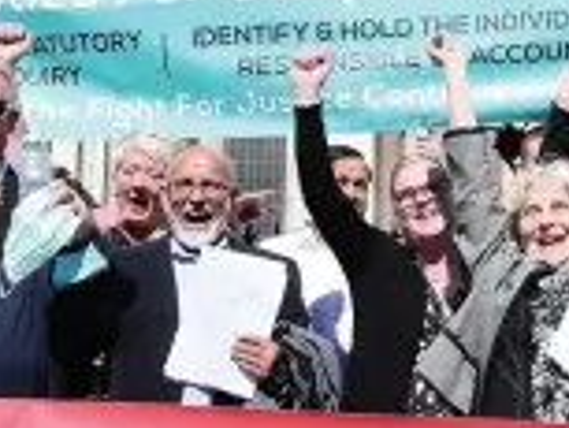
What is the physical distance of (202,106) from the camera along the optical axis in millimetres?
7347

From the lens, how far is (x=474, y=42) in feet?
22.9

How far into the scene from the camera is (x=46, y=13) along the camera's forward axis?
762 centimetres

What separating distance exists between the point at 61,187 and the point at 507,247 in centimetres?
120

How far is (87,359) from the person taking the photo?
14.5 feet

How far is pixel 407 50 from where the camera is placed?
23.3ft

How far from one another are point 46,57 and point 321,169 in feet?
12.0

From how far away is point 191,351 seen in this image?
14.6 feet

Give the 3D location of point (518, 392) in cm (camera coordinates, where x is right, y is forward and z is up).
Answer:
(62, 389, -47)

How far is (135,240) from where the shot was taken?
5.07 m

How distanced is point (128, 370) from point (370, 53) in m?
3.09

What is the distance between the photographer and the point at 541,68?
7023mm

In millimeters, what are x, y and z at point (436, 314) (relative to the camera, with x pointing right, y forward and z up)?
(497, 4822, -326)

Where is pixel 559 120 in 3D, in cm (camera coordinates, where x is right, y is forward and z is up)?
(88, 469, 30)

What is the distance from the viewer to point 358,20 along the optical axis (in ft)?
23.4
